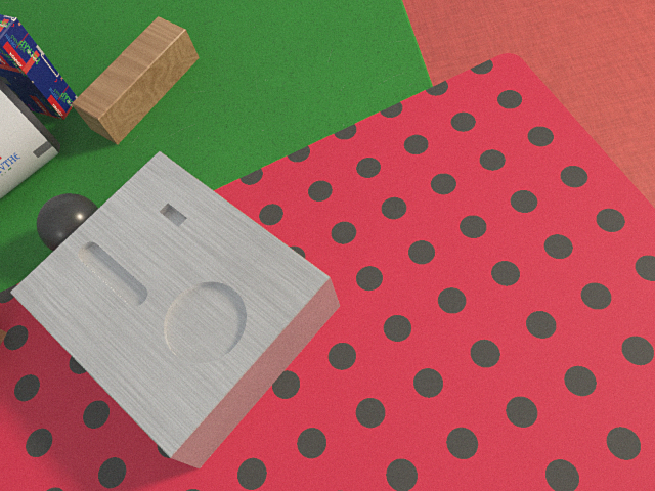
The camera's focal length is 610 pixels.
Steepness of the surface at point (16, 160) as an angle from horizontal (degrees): 86
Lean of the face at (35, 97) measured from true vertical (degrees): 0
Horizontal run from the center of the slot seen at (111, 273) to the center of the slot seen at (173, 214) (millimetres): 47
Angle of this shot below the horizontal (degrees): 62
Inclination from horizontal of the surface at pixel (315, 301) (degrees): 89
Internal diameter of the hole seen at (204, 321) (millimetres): 45
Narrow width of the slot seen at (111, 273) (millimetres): 13
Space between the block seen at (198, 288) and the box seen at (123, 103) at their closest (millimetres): 68
